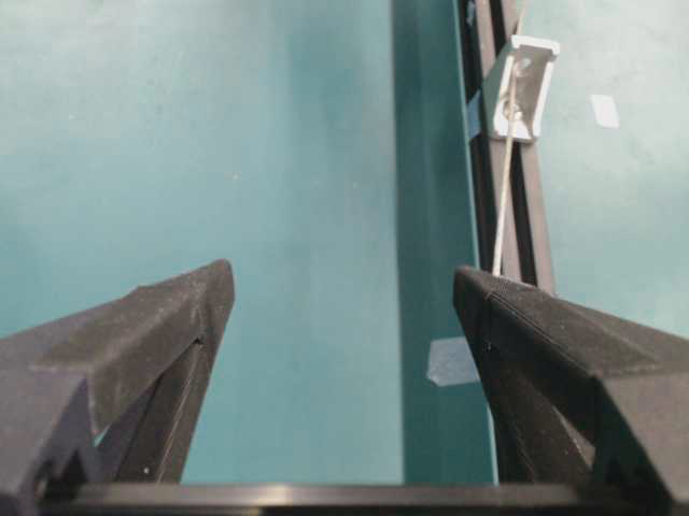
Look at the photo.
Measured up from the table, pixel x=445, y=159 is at 0 inches.
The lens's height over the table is 9 inches.
